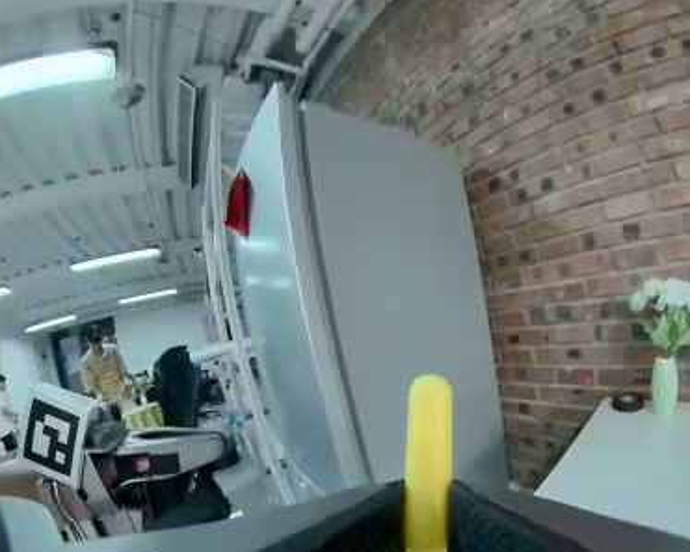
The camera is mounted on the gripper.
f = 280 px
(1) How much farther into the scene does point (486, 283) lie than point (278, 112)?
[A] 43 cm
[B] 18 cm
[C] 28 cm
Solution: C
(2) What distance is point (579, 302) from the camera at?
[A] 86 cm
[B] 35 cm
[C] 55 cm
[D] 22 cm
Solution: C
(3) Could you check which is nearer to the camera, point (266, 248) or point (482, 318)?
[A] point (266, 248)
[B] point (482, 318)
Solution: A
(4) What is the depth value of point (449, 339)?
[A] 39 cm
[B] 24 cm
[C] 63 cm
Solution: C
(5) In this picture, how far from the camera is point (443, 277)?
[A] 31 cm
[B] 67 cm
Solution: B
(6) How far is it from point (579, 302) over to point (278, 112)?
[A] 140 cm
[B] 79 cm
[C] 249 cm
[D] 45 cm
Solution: B
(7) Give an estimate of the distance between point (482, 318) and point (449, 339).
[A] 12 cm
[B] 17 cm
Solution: B
